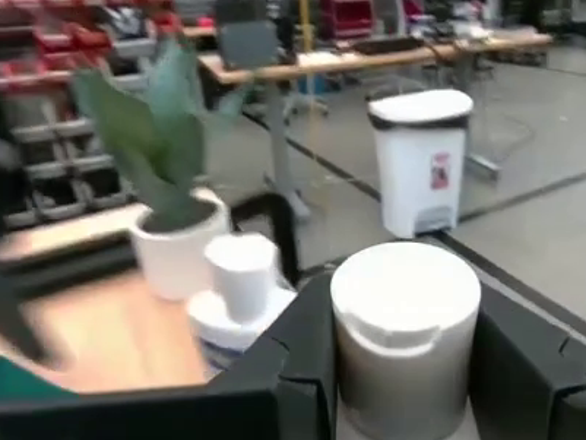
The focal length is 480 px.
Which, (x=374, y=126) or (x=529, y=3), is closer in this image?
(x=374, y=126)

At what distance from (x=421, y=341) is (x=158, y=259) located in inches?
16.80

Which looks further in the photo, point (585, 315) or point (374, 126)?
point (374, 126)

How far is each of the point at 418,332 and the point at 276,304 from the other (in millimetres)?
145

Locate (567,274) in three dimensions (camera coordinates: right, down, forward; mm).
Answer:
(1114, 221, 1779)

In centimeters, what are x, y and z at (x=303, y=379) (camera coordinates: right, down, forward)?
(0.2, 2.1, 6.3)

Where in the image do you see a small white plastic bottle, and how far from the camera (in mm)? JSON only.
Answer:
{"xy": [402, 334], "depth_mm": 74}

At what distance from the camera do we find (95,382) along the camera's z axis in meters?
0.406

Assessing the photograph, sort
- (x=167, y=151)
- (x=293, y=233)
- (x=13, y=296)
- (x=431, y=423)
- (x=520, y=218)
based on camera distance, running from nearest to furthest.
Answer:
1. (x=431, y=423)
2. (x=13, y=296)
3. (x=167, y=151)
4. (x=293, y=233)
5. (x=520, y=218)

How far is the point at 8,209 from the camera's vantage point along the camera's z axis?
0.188 metres

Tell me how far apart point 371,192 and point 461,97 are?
0.817 m

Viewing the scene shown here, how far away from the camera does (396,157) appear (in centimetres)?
199.2

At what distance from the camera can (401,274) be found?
3.39 inches

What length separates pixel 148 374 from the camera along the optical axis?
404 mm

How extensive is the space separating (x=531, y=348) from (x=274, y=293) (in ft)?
0.502

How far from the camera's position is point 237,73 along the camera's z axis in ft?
6.989

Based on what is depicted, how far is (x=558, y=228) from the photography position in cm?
209.2

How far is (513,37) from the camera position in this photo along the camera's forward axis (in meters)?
2.440
